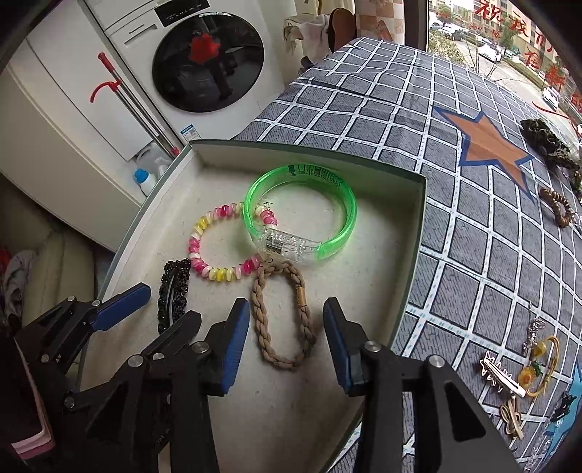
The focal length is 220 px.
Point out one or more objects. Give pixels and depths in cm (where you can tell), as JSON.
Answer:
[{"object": "brown coil", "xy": [557, 204]}, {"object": "grey checked cloth", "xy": [473, 182]}, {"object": "tan braided band", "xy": [284, 320]}, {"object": "green bangle", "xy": [302, 215]}, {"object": "open box", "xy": [415, 233], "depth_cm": 11.3}, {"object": "pink-and-yellow coil bracelet", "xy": [226, 251]}]

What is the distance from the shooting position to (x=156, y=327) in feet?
0.51

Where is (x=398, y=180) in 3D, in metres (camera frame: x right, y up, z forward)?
(0.073, 0.044, 0.126)

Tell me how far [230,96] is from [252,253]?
1012 mm

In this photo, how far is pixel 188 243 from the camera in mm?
179

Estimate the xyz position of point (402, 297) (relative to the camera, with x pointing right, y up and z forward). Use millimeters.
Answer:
(59, -24, 99)

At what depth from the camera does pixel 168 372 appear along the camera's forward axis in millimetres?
64

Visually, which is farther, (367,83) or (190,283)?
(367,83)

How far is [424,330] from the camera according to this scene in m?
0.11

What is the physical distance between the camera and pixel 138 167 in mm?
845

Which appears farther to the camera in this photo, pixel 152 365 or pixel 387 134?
pixel 387 134

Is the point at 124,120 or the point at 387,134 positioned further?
the point at 124,120

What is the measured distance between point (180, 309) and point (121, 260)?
78 mm

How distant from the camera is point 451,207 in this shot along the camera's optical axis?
0.14 meters

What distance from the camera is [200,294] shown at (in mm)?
155

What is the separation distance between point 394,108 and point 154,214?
278 mm

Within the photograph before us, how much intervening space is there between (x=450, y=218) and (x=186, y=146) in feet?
0.80

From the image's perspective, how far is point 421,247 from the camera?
135mm
